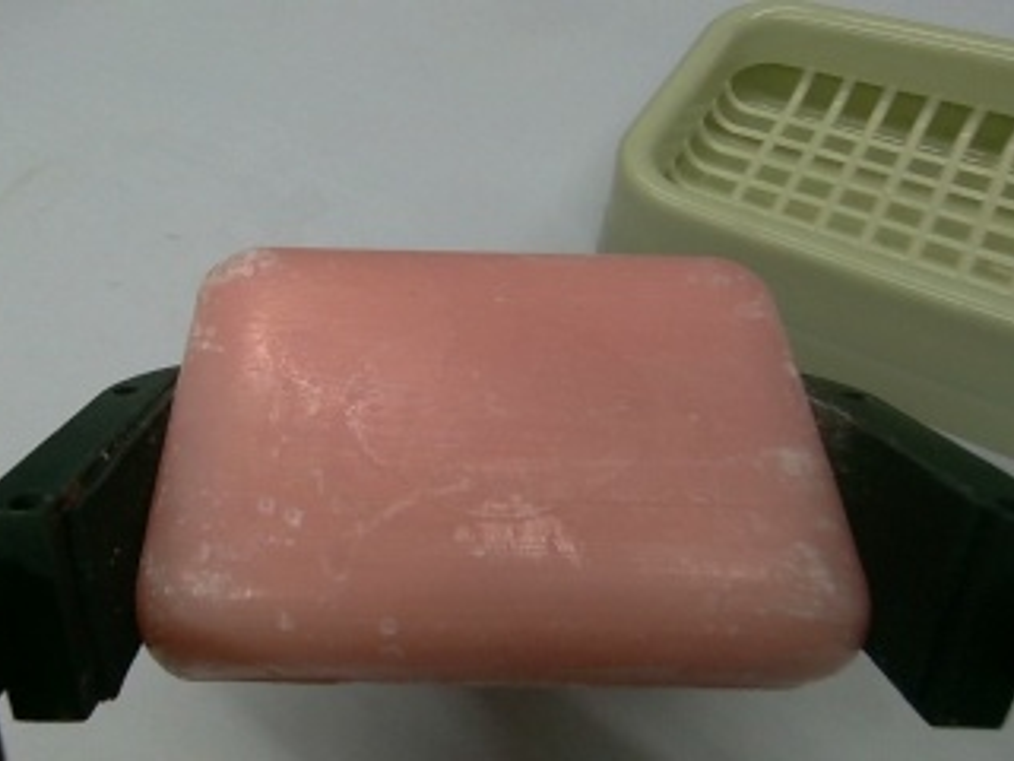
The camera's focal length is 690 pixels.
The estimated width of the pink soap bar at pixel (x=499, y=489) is 1.9 in.
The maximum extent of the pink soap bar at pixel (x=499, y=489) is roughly 2.7 in.
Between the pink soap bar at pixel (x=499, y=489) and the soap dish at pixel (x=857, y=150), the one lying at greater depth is the soap dish.
